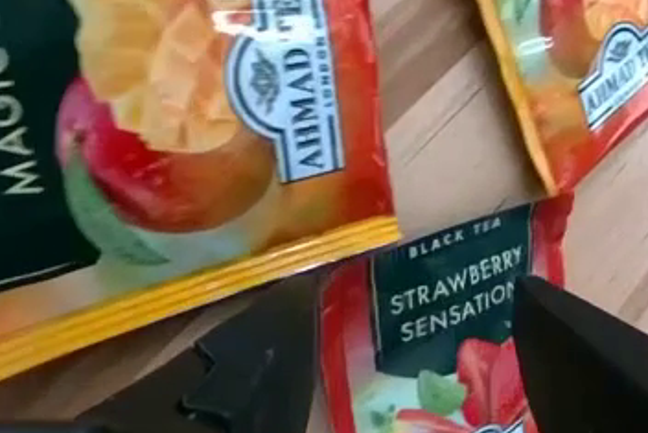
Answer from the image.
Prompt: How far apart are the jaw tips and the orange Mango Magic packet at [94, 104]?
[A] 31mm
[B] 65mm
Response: B

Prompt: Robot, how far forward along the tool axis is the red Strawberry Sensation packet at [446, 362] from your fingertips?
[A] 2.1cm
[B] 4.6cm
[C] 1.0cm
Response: C

